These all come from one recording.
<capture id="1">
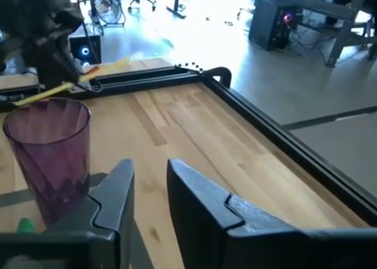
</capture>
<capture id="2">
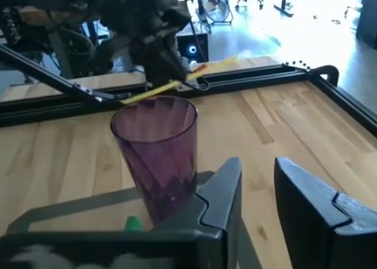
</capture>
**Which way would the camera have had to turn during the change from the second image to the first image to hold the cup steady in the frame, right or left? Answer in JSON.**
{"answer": "left"}

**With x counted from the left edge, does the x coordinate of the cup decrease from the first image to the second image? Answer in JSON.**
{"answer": "no"}

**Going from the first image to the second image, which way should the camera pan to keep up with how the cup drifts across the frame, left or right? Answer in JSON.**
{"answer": "right"}

